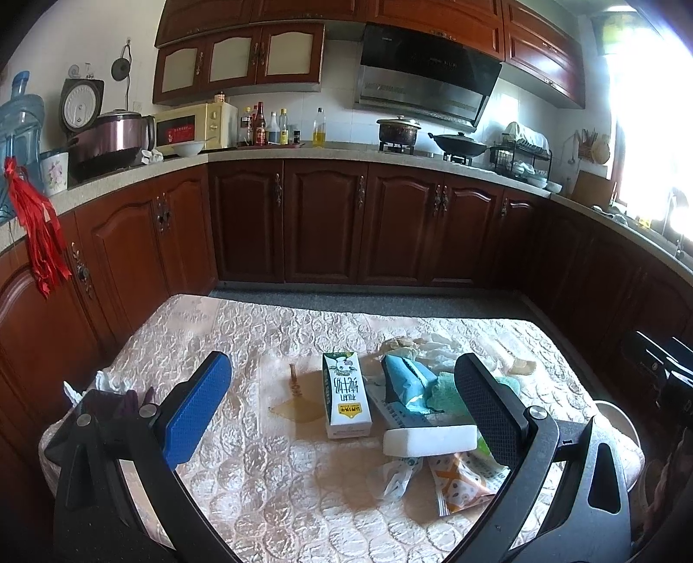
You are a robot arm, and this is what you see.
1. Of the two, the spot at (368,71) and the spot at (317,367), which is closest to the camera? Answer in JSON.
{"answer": "spot at (317,367)"}
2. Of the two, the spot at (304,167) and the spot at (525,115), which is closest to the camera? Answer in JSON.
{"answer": "spot at (304,167)"}
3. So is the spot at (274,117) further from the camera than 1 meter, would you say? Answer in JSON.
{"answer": true}
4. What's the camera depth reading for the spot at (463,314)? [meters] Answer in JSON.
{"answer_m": 1.47}
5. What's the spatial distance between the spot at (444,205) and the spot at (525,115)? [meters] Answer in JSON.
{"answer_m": 1.39}
